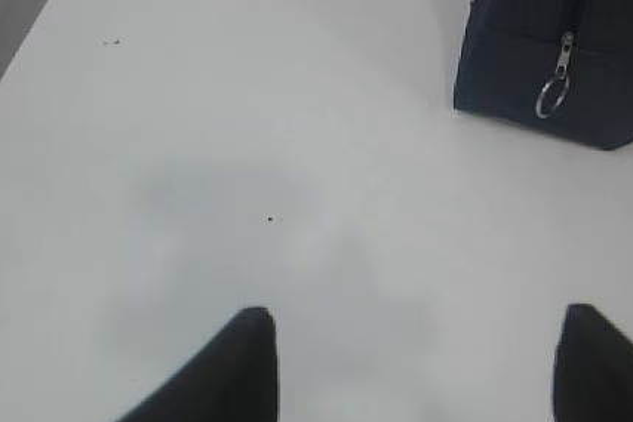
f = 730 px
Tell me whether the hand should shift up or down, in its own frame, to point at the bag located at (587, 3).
up
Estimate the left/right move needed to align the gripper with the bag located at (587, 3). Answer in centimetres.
right: 8.2
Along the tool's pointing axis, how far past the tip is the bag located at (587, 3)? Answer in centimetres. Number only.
24.4
